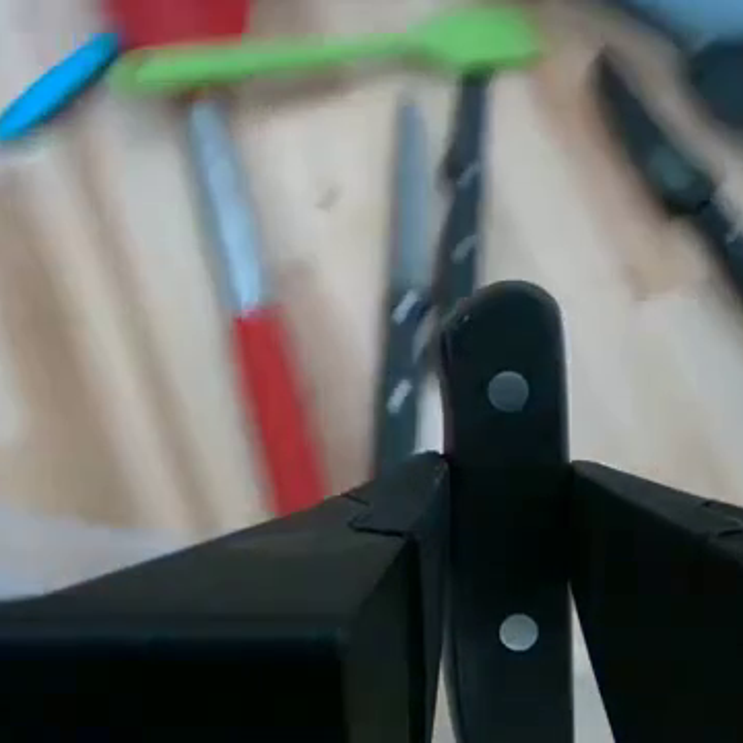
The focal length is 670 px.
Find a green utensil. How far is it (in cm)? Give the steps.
Position in the image: (477, 40)
Edges: (111, 70), (535, 34)
Span in the image = √((535 − 111)² + (70 − 34)²) = 426 px
True span ≈ 20.9 cm
Distance from the camera = focal length × true span / span in the image = 670 × 20.9 / 426 = 32.9 cm
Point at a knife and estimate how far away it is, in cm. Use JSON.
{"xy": [684, 188], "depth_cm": 33.1}
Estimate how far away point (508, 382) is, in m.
0.096
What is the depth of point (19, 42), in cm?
29.5
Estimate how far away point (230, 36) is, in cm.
30.2
